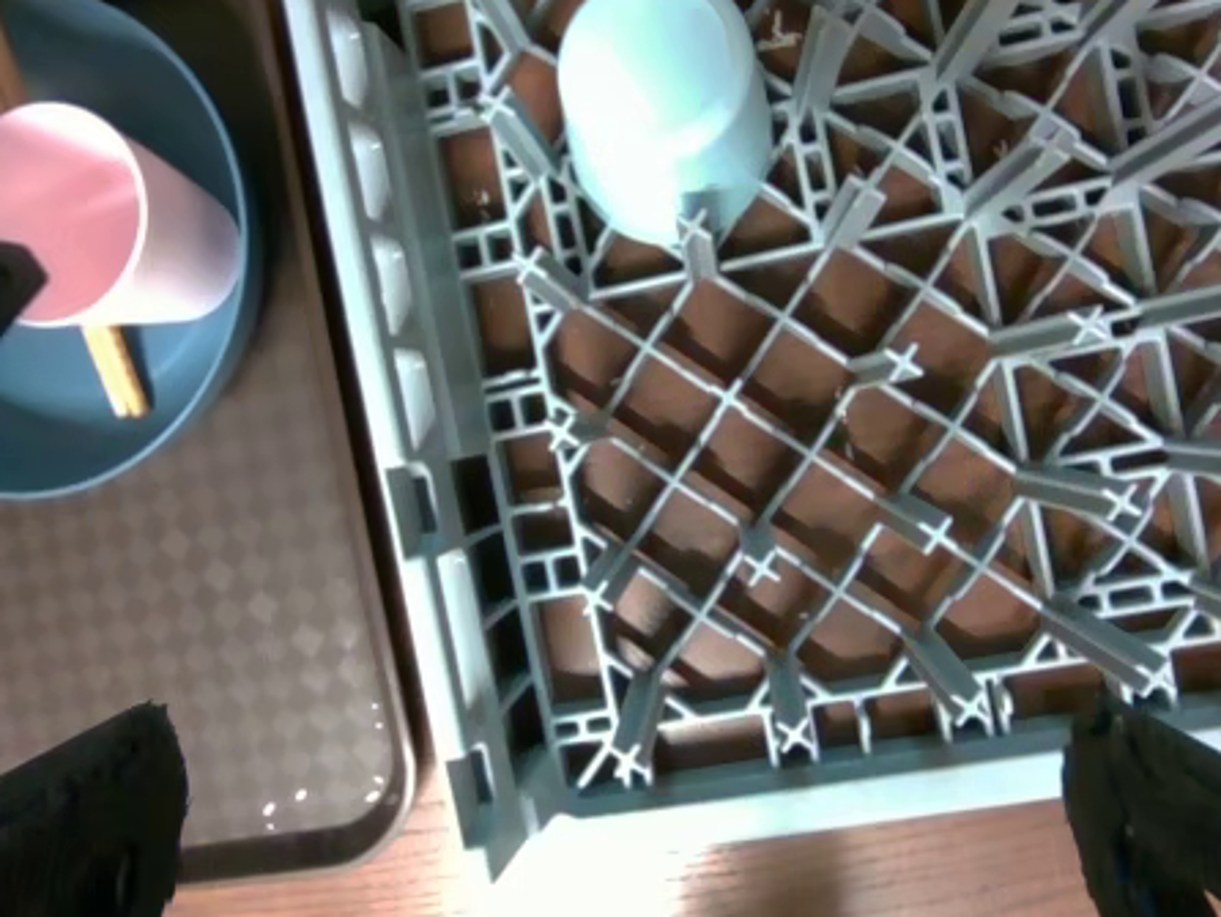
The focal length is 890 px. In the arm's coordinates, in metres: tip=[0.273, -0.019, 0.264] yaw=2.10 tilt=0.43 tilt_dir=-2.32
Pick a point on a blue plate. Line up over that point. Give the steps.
Blue plate: at (31, 442)
Going straight down, the gripper lands at: (696, 530)
Offset right in the image ≈ -0.290 m
Offset up in the image ≈ 0.034 m
Image right, in the arm's axes = (cos(yaw), sin(yaw)) = (cos(2.10), sin(2.10)) = (-0.505, 0.863)
Image up, in the arm's axes = (-sin(yaw), cos(yaw)) = (-0.863, -0.505)
Move = offset right × image right + offset up × image up = -0.290 × (-0.505, 0.863) + 0.034 × (-0.863, -0.505) = (0.117, -0.267) m
Goal = tip + move = (0.273, -0.019) + (0.117, -0.267) = (0.390, -0.286) m
Length of the move = √(0.117² + (-0.267)²) = 0.292 m
Lined up already (within 0.02 m)? 0.292 ≥ 0.02, so no
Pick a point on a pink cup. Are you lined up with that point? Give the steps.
Pink cup: at (61, 187)
Going straight down, the gripper lands at: (696, 530)
Offset right in the image ≈ -0.227 m
Offset up in the image ≈ 0.127 m
Image right, in the arm's axes = (cos(yaw), sin(yaw)) = (cos(2.10), sin(2.10)) = (-0.505, 0.863)
Image up, in the arm's axes = (-sin(yaw), cos(yaw)) = (-0.863, -0.505)
Move = offset right × image right + offset up × image up = -0.227 × (-0.505, 0.863) + 0.127 × (-0.863, -0.505) = (0.005, -0.260) m
Goal = tip + move = (0.273, -0.019) + (0.005, -0.260) = (0.278, -0.279) m
Length of the move = √(0.005² + (-0.260)²) = 0.260 m
Lined up (within 0.02 m)? 0.260 ≥ 0.02, so no
